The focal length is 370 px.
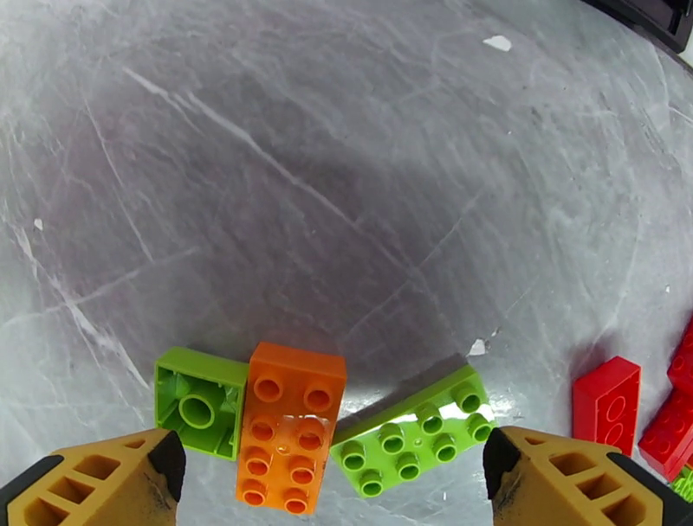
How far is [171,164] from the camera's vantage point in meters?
0.12

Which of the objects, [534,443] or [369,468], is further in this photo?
[369,468]

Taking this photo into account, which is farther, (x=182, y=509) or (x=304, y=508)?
(x=182, y=509)

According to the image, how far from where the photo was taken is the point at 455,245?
0.13m

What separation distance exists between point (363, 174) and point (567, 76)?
11.2 cm

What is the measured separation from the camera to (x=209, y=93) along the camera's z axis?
0.390ft

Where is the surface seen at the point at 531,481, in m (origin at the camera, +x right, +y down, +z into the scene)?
(0.045, 0.048, 0.063)

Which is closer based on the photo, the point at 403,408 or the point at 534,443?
the point at 534,443

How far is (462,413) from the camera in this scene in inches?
4.96

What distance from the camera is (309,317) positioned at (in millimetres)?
129

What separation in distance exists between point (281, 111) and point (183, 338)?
0.306ft

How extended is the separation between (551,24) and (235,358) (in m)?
0.21

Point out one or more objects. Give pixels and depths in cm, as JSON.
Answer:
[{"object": "lime green studded plastic plate", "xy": [406, 437], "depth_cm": 12.6}, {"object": "grey marble-patterned tabletop", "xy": [347, 174], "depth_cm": 12.4}, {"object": "orange studded plastic brick", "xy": [290, 424], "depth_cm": 11.2}]

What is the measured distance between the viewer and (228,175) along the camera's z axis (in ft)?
0.40

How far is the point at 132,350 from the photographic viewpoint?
0.13 metres

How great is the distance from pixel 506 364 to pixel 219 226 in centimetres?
12.5

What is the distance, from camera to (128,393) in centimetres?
13.2

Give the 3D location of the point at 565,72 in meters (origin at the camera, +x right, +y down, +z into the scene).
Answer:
(0.105, -0.092, 0.118)
